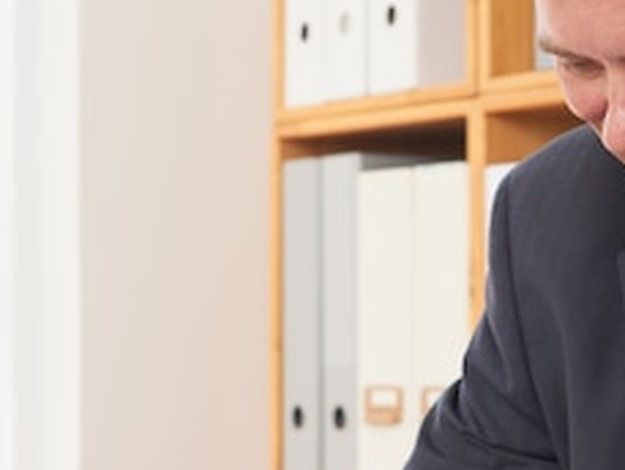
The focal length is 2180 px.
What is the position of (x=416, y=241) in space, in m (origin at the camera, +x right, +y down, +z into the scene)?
(0.14, 0.01, 2.88)

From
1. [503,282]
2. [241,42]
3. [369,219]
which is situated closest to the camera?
[503,282]

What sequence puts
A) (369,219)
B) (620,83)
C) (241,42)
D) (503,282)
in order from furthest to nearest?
1. (241,42)
2. (369,219)
3. (503,282)
4. (620,83)

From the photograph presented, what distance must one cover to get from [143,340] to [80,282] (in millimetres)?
135

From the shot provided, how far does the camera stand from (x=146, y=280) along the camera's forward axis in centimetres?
338

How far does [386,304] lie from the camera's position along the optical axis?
2920 mm

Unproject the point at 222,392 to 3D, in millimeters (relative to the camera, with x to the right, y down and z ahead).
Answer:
(-141, 247, 3436)

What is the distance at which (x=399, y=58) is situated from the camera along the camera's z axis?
2908 millimetres

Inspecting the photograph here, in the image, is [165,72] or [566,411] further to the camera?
[165,72]

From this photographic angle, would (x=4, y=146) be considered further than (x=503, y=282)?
Yes

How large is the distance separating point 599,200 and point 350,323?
4.43ft

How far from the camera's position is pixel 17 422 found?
3384 mm

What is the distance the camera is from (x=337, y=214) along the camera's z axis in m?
3.02

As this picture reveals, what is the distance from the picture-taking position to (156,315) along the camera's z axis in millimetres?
3388

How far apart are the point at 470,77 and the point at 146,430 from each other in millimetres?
898

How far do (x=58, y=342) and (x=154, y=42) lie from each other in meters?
0.48

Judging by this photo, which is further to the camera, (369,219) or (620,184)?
(369,219)

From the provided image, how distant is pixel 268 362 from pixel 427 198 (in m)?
0.66

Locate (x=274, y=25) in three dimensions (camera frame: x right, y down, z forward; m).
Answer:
(-0.05, -0.30, 3.18)

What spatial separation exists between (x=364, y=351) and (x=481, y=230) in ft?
0.99

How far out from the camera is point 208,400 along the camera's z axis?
3419mm

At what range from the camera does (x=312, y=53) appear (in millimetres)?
3063

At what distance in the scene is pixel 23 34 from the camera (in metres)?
3.42
